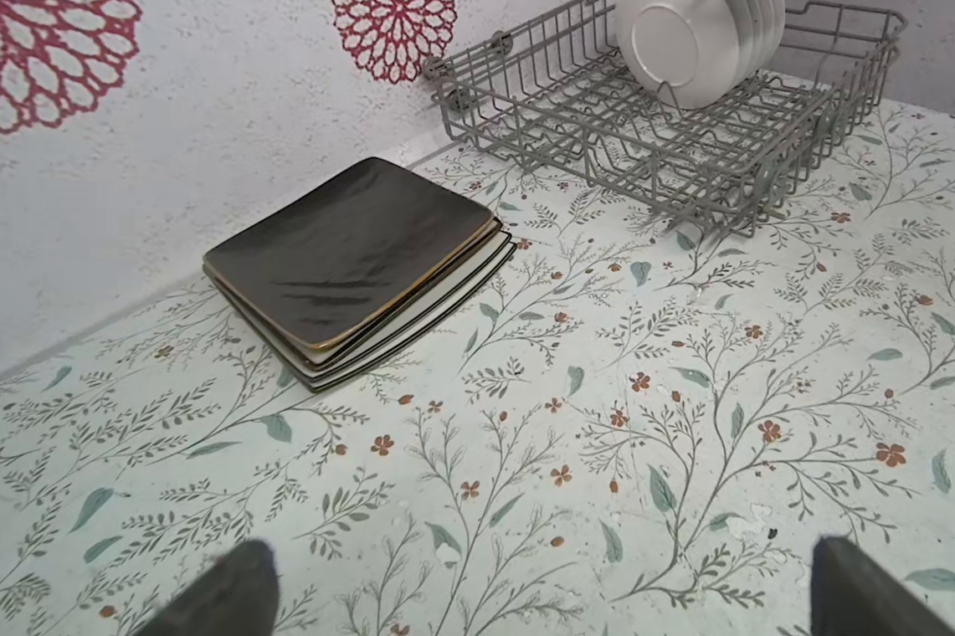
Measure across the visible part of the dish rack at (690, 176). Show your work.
Actual span ≈ 53.6 cm
Edge pixels: (433, 86), (852, 128)
Span in pixels = √((852 − 433)² + (128 − 86)²) = 421 px
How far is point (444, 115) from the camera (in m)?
0.773
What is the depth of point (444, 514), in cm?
37.1
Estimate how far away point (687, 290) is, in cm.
50.1
